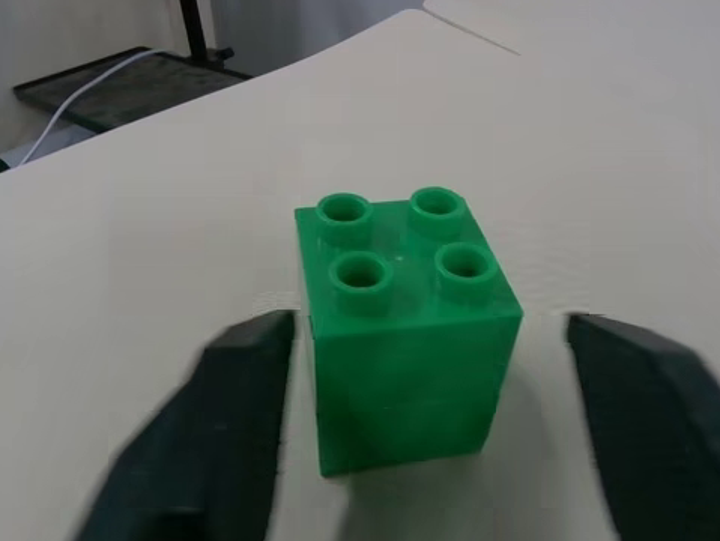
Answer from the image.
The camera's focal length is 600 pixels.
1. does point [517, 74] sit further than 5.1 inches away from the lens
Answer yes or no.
Yes
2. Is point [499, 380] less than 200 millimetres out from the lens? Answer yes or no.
Yes
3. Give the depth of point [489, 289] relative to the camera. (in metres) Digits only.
0.095
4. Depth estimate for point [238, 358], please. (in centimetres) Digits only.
8.2
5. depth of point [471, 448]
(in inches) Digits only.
4.7
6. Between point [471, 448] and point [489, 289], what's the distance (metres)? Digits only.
0.040
